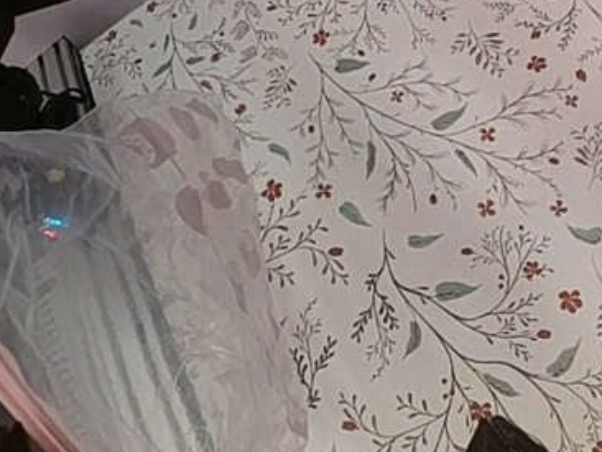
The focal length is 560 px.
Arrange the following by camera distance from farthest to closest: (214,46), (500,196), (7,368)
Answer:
(214,46) → (500,196) → (7,368)

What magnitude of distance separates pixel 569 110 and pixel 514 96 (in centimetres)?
4.8

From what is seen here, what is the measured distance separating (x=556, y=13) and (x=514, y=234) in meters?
0.209

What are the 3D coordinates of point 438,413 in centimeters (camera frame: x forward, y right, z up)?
(36.2, 9.4, -12.7)

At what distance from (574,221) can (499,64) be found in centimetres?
15.0

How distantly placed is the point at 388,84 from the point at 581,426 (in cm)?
31.4

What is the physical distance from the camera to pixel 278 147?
49.0 cm

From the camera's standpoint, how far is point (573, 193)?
382 millimetres

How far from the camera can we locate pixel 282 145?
0.489m

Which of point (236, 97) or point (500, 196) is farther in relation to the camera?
point (236, 97)

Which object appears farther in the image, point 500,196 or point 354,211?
point 354,211

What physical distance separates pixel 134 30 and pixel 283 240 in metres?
0.362

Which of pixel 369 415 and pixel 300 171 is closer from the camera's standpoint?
pixel 369 415

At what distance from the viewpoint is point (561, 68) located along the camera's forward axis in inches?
16.50

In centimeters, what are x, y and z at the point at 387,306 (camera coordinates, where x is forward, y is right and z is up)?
(40.4, 6.3, -5.9)

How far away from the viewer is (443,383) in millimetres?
368

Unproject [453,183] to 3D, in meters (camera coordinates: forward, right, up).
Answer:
(0.420, 0.117, 0.031)

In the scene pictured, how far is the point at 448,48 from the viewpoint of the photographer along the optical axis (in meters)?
0.465

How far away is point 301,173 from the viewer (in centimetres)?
47.1

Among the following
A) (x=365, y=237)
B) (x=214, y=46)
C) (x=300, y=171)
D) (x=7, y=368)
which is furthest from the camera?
(x=214, y=46)

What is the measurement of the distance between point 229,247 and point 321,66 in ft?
0.618

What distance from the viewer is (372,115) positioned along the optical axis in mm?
468

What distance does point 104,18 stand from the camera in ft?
2.273
